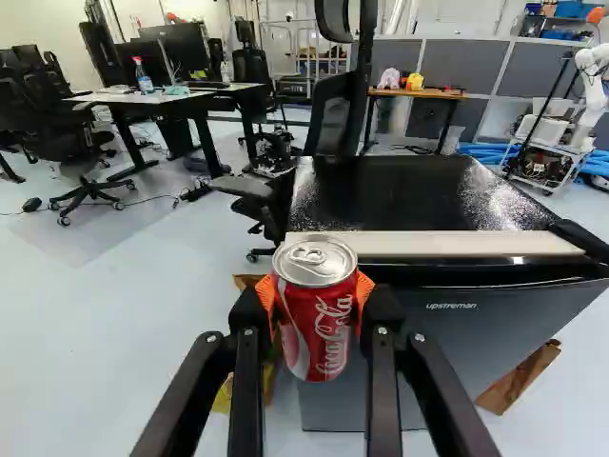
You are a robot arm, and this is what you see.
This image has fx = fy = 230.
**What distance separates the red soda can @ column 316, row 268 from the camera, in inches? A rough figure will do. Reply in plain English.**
Measured from the camera, the red soda can @ column 316, row 268 is 6 inches away.

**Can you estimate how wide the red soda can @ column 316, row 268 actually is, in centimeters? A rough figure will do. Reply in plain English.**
Measured across, the red soda can @ column 316, row 268 comes to 5 centimeters.

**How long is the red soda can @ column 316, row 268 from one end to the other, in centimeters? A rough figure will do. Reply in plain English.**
The physical length of the red soda can @ column 316, row 268 comes to roughly 11 centimeters.

